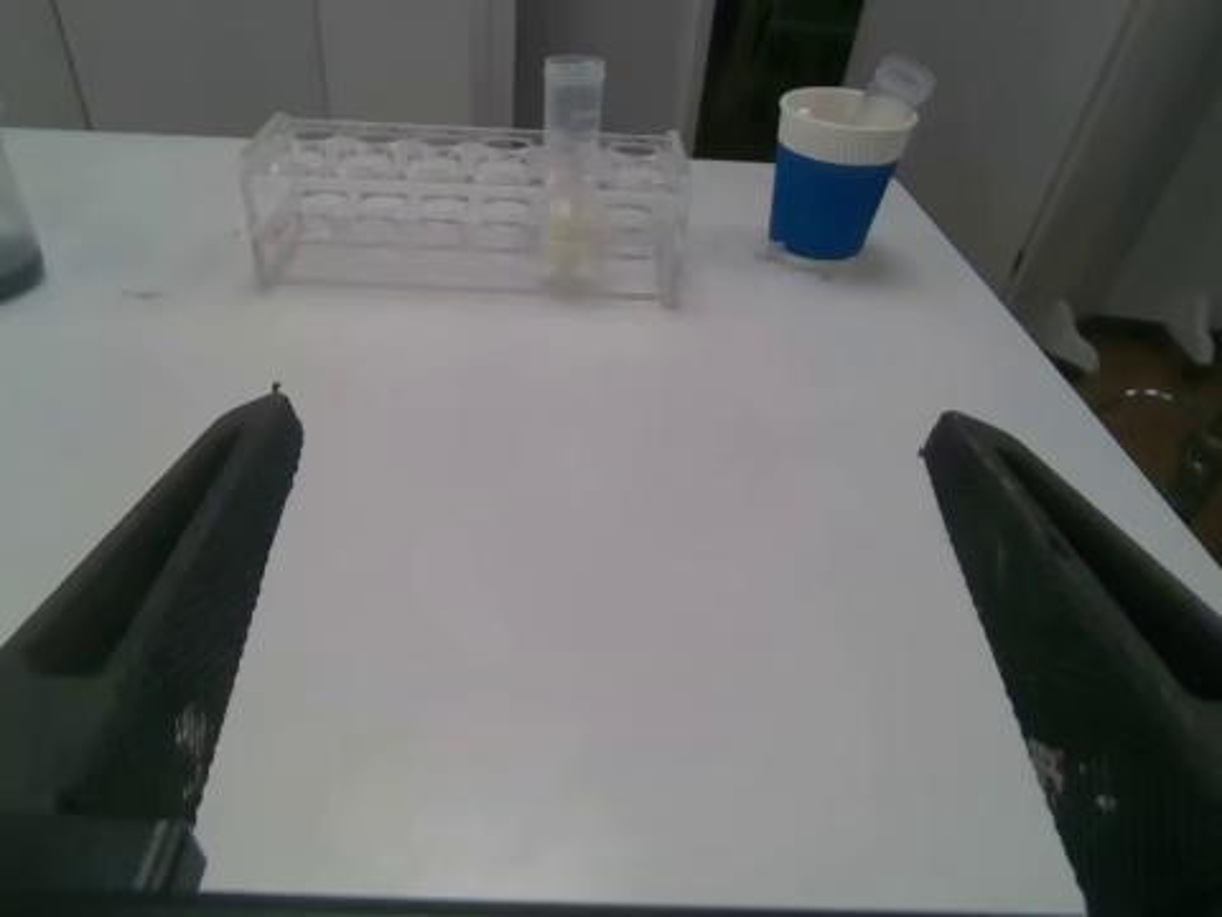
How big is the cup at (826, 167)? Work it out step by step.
Actual span ≈ 10.8 cm
Edges: (792, 263), (855, 91)
Span in pixels = √((855 - 792)² + (263 - 91)²) = 183 px
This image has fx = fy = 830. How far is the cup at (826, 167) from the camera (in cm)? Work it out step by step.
Distance = focal length × actual span / span in pixels = 830 × 10.8 / 183 = 49.0 cm
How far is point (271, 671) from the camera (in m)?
0.27
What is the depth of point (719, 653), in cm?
28.0
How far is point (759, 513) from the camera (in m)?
0.34
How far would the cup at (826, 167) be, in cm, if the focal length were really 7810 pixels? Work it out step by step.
Distance = focal length × actual span / span in pixels = 7810 × 10.8 / 183 = 460.9 cm
